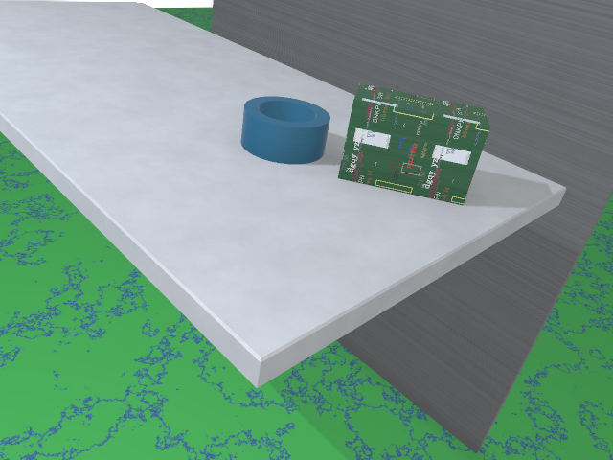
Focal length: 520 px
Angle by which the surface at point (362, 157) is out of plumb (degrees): 0
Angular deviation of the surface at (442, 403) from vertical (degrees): 0
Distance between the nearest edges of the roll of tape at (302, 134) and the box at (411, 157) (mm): 27
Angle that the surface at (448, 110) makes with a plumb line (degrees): 90
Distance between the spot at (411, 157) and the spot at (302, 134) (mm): 132
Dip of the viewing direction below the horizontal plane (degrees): 31
